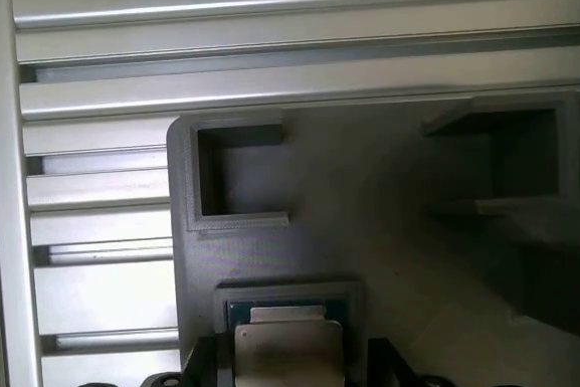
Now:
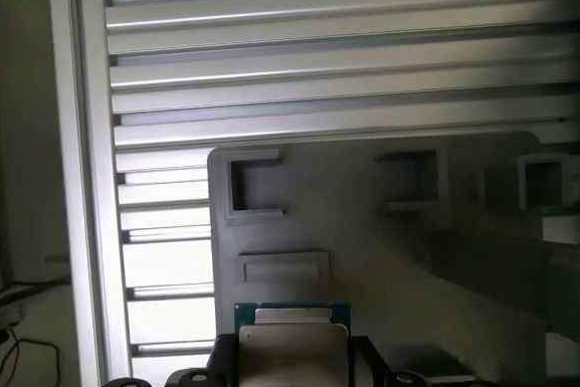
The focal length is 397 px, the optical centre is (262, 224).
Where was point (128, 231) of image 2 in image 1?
[44, 247]
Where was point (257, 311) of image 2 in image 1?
on the gripper
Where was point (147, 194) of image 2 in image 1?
[73, 190]
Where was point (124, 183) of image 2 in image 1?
[37, 173]
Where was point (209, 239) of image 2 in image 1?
[170, 260]
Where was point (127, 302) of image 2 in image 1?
[41, 356]
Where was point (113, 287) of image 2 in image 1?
[20, 338]
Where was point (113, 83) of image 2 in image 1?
[17, 17]
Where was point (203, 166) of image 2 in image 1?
[161, 146]
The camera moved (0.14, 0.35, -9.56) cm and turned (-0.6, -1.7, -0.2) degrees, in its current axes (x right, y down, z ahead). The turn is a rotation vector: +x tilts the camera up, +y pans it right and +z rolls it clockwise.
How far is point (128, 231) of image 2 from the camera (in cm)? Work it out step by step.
In image 1: (44, 247)
Lens distortion: small
With the camera's turn undone = (44, 247) rotated by (0.6, 1.7, 0.2) degrees = (59, 242)
Shift in x = 59 - 128 = -69 px
Pixels from centre = 59 - 262 = -203 px
Depth = (focal length * move right - pixels from centre * move ahead) / shift = (397 * 0.14 - (-203) * (-9.56)) / (-69) = (55.58 - 1940.68) / (-69) = -1885.1 / (-69) = 27.3 cm
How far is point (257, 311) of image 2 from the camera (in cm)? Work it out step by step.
In image 1: it moves with the camera, so can't triangulate
Estimated depth: about 14.7 cm
